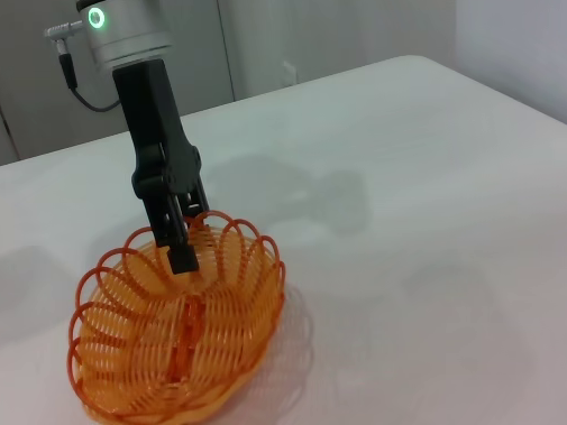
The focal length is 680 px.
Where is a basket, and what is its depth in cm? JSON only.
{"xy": [164, 343], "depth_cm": 44.2}
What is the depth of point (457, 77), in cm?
81.2
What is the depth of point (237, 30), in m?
2.170
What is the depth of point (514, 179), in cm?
60.5
